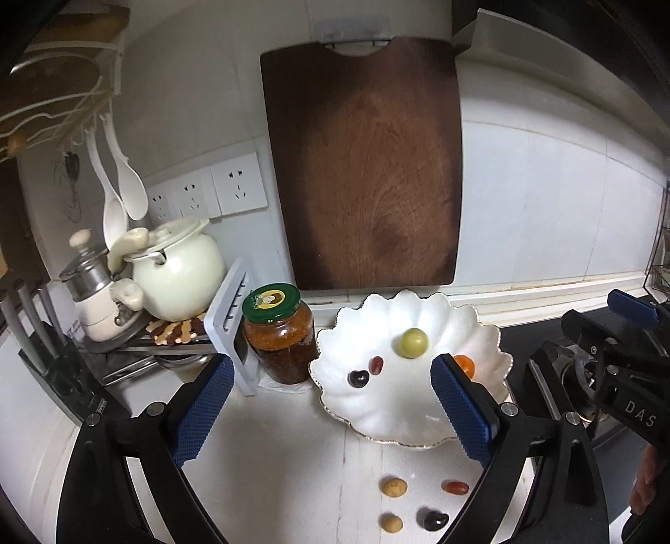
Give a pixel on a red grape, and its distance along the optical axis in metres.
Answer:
(455, 487), 0.203 metres

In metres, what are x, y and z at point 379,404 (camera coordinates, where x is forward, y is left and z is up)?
(0.332, -0.067, -0.171)

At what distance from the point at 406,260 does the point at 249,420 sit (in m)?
0.347

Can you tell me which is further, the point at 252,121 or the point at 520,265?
the point at 520,265

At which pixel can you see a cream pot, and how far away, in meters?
(178,278), 0.305 meters

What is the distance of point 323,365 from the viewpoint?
0.353m

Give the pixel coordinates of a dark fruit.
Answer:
[435, 521]

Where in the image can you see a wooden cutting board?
(359,168)

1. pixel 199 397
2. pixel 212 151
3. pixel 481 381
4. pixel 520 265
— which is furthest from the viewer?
pixel 520 265

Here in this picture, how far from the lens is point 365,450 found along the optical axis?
0.926 ft

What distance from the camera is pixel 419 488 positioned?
0.729ft

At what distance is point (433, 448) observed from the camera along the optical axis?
0.871 ft

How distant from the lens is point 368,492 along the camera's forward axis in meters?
0.231

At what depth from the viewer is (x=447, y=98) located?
0.252 meters

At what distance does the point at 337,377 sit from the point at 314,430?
0.284ft

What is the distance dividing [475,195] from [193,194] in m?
0.470

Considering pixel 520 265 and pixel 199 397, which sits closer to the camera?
pixel 199 397

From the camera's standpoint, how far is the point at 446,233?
357mm

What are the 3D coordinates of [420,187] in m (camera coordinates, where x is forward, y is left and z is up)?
(0.327, -0.124, 0.135)

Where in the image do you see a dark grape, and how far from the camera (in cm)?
[359,379], 35.3 cm

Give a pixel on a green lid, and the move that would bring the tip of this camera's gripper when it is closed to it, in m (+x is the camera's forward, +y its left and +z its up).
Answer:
[273, 303], offset (0.206, 0.078, 0.009)

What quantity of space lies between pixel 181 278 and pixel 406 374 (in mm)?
358

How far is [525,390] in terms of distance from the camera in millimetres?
292
